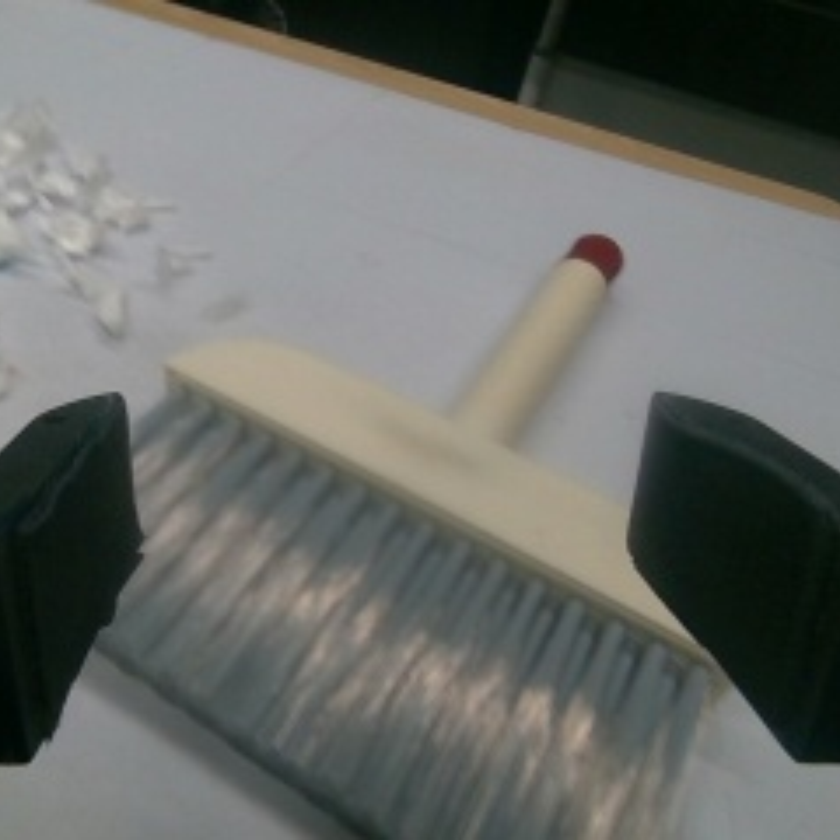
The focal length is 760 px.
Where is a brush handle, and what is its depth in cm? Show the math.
Pixel: (502, 397)
Edges: (519, 322), (568, 355)
Size in the image = √((568 - 519)² + (355 - 322)²) = 59 px
Physical size ≈ 2.0 cm
Depth = focal length × physical size / size in the image = 760 × 2.0 / 59 = 25.8 cm
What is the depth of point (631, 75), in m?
1.523
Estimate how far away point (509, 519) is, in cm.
18.9
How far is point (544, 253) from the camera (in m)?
0.326
